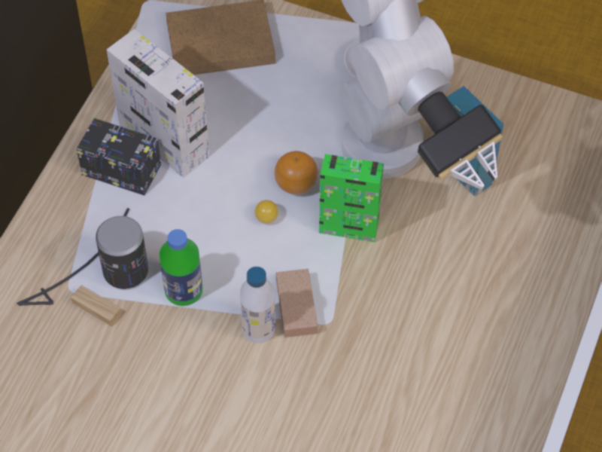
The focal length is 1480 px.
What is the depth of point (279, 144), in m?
2.525
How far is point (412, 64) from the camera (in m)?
2.171
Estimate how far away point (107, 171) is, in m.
2.446
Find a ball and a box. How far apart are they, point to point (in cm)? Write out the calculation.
Ball: at (266, 212), depth ≈ 240.6 cm
Box: at (296, 303), depth ≈ 232.4 cm
Gap in the image plane ≈ 15.2 cm
Depth gap = 240.6 − 232.4 = 8.2 cm
Straight-line distance = √(gap in the image plane² + depth gap²) = √(15.2² + 8.2²) = 17.3 cm
